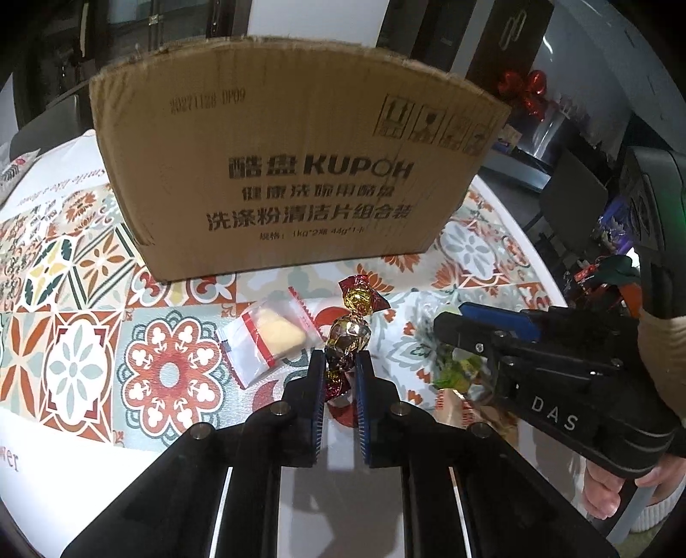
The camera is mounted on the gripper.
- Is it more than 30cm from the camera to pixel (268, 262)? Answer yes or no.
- no
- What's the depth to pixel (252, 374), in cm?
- roughly 14.5cm
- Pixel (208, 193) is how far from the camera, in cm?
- roughly 11.6cm
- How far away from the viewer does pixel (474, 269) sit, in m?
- roughly 0.238m
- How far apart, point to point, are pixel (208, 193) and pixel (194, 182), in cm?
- roughly 1.1cm
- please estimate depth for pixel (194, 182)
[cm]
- roughly 10.6cm
